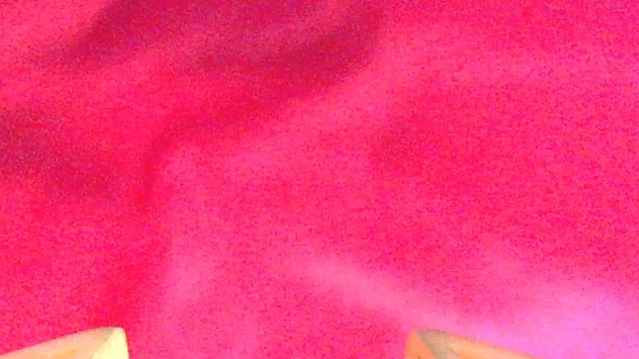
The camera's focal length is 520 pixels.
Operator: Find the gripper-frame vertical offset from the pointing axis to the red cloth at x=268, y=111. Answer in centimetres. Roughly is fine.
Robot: up: 3
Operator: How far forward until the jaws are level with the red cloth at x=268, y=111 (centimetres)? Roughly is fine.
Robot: 4
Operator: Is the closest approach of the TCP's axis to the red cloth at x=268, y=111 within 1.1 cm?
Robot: No.
